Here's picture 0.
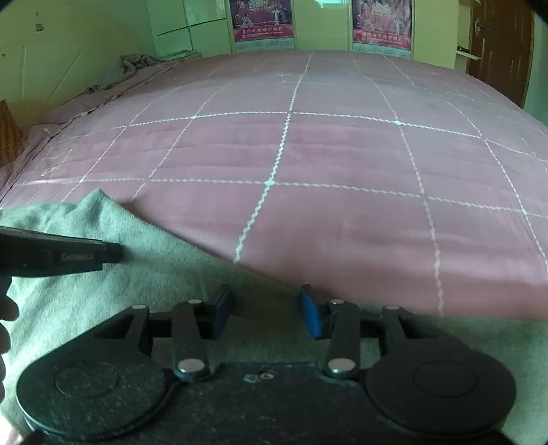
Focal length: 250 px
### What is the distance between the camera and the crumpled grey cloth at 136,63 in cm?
87.3 centimetres.

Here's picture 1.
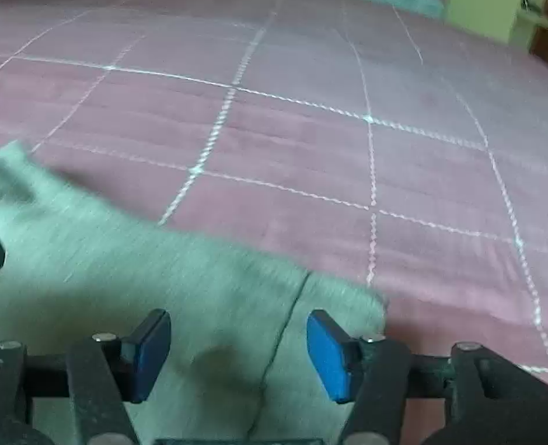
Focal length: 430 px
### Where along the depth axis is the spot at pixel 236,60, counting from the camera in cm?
54.5 centimetres.

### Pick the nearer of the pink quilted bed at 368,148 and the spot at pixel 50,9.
The pink quilted bed at 368,148.

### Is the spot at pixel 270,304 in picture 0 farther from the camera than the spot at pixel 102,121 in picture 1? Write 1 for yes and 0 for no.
0

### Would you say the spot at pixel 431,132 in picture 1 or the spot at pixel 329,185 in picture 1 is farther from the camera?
The spot at pixel 431,132 in picture 1.

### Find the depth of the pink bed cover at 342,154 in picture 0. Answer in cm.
24.9 centimetres.

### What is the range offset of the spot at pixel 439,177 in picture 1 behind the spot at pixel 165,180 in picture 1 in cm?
7.4 centimetres.

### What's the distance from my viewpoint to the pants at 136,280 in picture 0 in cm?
14.3 centimetres.

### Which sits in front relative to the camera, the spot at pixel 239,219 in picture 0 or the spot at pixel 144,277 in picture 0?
The spot at pixel 144,277 in picture 0.

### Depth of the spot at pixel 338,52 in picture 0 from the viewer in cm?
77.2 centimetres.

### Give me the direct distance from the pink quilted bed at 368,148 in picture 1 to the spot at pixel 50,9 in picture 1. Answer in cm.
64.8 centimetres.

